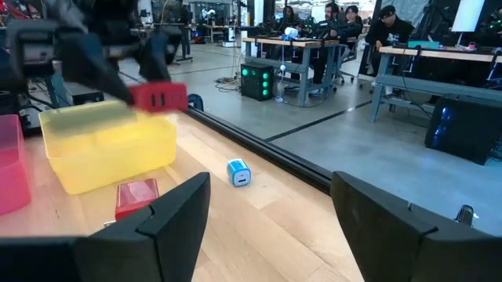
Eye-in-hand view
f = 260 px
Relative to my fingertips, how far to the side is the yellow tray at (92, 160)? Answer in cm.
left: 24.5cm
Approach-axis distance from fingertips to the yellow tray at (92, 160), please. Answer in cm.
24.6cm
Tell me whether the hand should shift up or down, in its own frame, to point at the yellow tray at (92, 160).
down
